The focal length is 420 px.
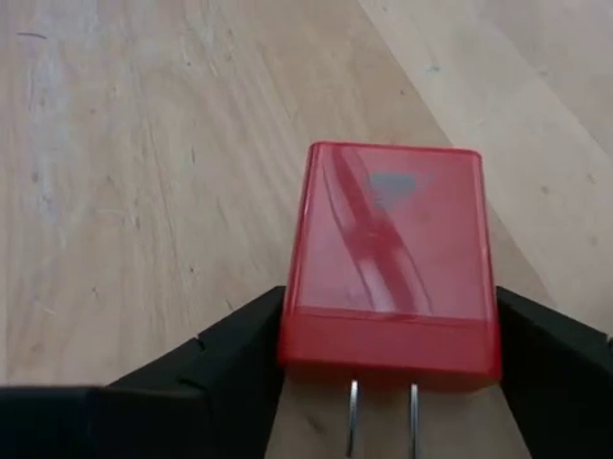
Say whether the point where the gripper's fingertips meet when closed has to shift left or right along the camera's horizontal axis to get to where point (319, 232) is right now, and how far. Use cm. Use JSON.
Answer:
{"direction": "left", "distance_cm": 1.8}

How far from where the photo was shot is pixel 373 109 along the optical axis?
5.40 inches

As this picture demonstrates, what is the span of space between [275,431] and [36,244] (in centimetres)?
8.4

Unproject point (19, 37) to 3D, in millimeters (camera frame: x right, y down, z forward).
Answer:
(-106, -71, 163)

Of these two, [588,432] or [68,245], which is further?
[68,245]

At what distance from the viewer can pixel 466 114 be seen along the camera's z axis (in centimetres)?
13.4

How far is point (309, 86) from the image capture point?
5.66 inches

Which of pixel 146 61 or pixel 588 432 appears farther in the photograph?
pixel 146 61

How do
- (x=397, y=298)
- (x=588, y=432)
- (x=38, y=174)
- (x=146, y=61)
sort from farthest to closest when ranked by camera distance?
(x=146, y=61) > (x=38, y=174) > (x=397, y=298) > (x=588, y=432)

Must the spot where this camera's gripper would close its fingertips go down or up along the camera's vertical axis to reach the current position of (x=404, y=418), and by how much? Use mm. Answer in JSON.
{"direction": "down", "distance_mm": 25}

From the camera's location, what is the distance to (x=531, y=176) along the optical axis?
12.1 centimetres

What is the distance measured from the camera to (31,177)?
0.434 ft

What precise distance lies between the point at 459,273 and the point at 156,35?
14.2 centimetres

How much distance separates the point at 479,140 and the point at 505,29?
5.8 centimetres

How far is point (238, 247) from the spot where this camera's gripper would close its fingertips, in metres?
0.043

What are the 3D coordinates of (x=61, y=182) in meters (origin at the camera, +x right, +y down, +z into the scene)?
(-0.073, -0.014, 0.131)

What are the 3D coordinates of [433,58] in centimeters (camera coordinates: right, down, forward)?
(4.7, -6.3, 14.7)

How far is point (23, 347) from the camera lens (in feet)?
0.354

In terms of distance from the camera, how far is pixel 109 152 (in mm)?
135

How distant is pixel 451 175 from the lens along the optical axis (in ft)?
0.319

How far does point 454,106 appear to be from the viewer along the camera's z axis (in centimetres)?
13.6

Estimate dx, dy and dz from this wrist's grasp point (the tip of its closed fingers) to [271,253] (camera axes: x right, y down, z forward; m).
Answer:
(-0.030, -0.012, 0.008)

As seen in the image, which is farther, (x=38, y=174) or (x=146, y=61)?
(x=146, y=61)

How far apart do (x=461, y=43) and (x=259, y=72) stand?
7.6cm

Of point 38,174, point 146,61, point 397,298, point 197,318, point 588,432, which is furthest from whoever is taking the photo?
point 146,61

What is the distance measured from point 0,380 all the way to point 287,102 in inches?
4.30

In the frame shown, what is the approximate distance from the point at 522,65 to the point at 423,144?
0.054 m
